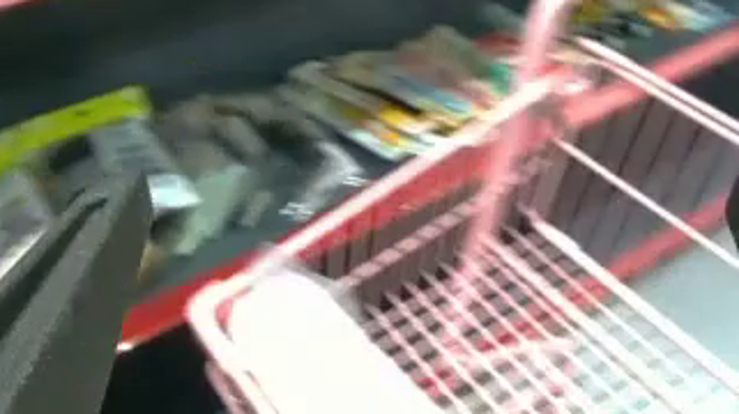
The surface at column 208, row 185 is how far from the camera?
89.8 cm.
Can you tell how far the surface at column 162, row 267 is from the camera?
86.4 cm.
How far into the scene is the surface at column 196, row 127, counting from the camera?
101.1 cm.
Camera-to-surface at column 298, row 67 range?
113.9 cm.
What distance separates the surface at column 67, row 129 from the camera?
95.3 cm.
